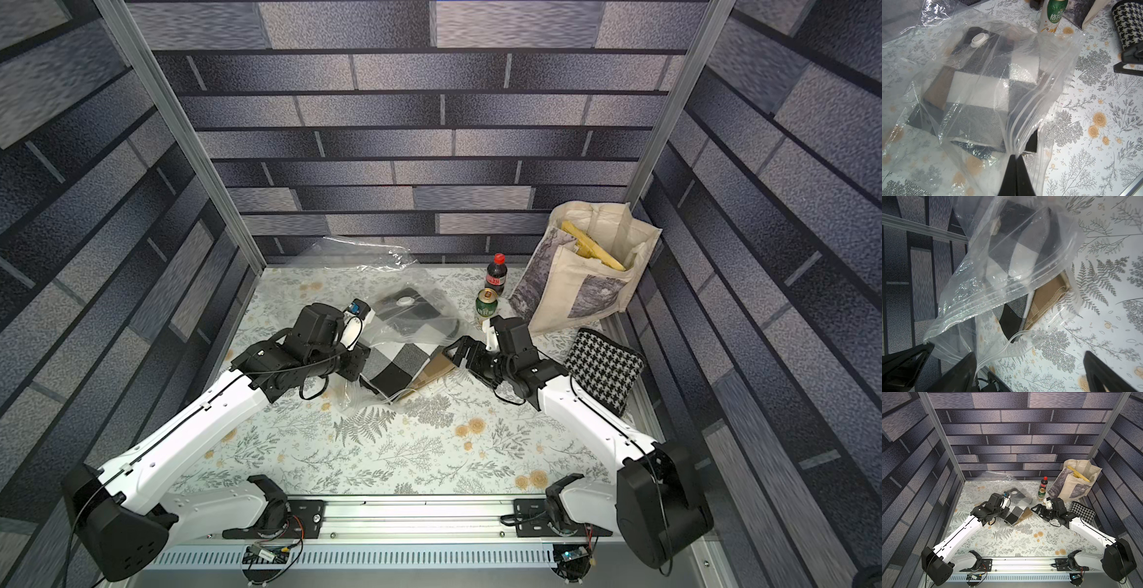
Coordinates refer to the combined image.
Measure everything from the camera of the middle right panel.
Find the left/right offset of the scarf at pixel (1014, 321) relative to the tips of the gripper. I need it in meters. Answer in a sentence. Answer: The side offset from the fingertips to the scarf at pixel (1014, 321) works out to 0.038 meters to the left.
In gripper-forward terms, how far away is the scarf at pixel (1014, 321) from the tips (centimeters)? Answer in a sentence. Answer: Depth-wise, along the approach, the scarf at pixel (1014, 321) lies in front of the fingers by 17.0 centimeters.
